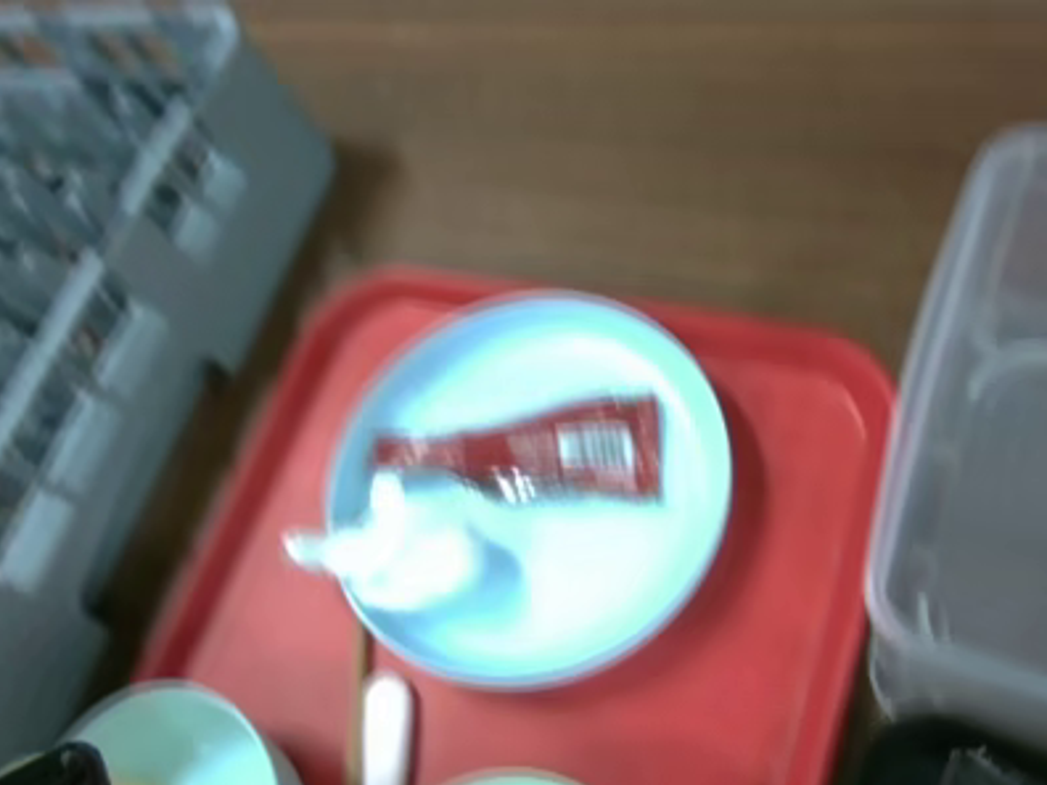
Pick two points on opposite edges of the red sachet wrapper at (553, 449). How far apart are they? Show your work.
Physical size ~ 13.6 cm
Edges: (373, 453), (659, 447)
Apparent size = sqrt((659 - 373)**2 + (453 - 447)**2) = 286 px
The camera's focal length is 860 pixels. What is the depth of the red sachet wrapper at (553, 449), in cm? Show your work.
Depth = focal length * physical size / apparent size = 860 * 13.6 / 286 = 40.9 cm
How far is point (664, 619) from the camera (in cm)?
35.5
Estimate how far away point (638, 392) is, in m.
0.393
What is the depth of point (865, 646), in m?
0.321
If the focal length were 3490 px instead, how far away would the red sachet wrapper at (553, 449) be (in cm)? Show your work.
Depth = focal length * physical size / apparent size = 3490 * 13.6 / 286 = 166.0 cm
